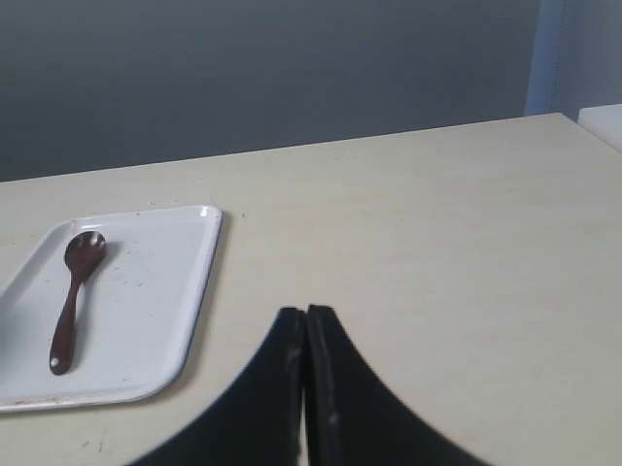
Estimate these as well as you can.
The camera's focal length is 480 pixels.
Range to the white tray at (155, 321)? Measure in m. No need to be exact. 0.40
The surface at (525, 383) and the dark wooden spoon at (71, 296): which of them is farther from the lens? dark wooden spoon at (71, 296)
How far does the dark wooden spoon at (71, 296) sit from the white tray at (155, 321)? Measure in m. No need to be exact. 0.09
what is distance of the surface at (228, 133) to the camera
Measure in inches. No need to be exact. 33
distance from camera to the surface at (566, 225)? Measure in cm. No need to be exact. 45
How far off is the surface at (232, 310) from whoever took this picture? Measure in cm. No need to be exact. 40
